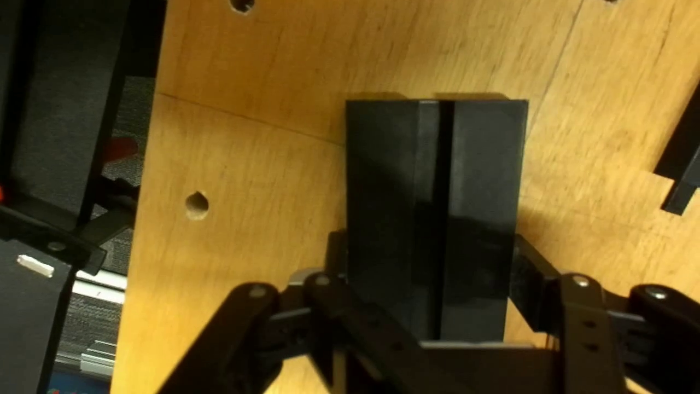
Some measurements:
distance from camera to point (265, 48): 149 mm.
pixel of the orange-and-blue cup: No orange-and-blue cup in this image.
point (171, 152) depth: 159 mm.
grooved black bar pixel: (484, 164)
